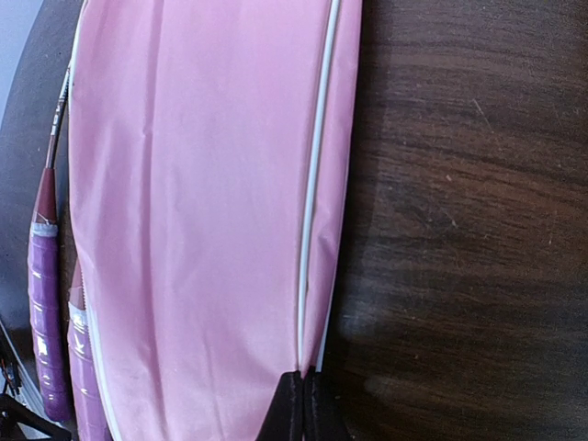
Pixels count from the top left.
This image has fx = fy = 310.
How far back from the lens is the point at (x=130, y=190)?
0.131 m.

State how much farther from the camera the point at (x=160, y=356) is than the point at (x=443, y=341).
0.041 m.

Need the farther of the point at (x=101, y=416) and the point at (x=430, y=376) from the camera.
The point at (x=101, y=416).

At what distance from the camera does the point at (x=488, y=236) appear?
0.075 m.

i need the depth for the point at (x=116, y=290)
0.129 m.

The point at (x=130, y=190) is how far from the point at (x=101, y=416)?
0.125 m.

